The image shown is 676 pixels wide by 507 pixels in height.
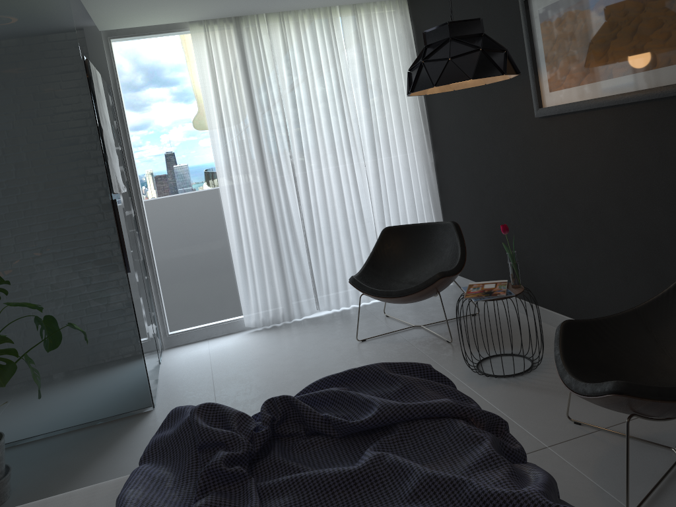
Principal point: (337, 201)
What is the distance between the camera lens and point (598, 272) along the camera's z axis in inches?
127

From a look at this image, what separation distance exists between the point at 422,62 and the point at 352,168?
1.97m

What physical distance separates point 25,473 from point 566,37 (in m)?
3.59

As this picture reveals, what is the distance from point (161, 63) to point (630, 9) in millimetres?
3341

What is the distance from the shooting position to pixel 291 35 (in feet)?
15.5

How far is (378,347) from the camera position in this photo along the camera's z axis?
3.88 m

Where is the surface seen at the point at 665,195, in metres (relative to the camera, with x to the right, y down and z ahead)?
(1.50, -0.03, 2.67)

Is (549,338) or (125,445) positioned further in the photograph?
(549,338)

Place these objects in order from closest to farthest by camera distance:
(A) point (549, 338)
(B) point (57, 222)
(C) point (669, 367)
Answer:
(C) point (669, 367)
(B) point (57, 222)
(A) point (549, 338)

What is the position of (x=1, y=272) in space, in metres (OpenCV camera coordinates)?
(-1.87, 0.40, 3.24)

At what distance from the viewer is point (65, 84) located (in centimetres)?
327

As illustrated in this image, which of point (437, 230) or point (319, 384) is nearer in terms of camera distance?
point (319, 384)

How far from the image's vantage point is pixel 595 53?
9.61 feet

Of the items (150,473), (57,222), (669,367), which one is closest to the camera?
(150,473)

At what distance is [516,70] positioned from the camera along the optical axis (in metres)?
2.98

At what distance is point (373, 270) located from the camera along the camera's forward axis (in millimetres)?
4302

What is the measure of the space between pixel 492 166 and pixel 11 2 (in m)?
3.14

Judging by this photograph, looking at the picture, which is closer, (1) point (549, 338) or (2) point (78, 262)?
(2) point (78, 262)

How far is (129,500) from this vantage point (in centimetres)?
138

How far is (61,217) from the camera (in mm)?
3300

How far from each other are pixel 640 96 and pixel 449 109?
6.63ft

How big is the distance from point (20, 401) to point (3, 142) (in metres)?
1.45

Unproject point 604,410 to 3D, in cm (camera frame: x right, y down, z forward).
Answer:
(119, 94, 261)
